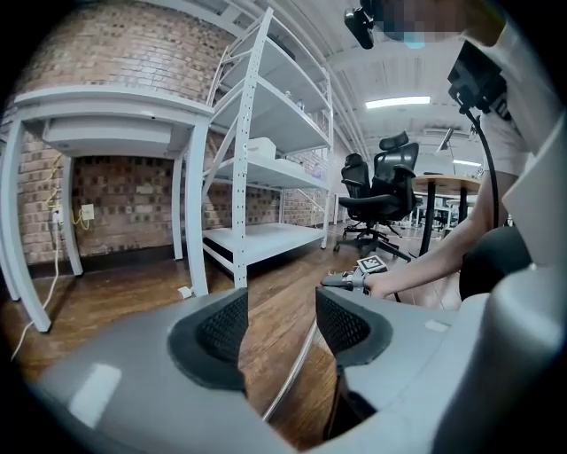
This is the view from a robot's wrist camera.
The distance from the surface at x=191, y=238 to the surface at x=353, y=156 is 72 in.
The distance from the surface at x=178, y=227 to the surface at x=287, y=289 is 31 in.
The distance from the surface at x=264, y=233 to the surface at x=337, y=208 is 115 in.
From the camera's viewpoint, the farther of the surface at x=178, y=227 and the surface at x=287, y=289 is the surface at x=178, y=227.
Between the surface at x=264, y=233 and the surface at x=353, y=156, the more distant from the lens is the surface at x=353, y=156.
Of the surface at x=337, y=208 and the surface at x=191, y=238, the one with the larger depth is the surface at x=337, y=208.
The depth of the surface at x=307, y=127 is 34 in.
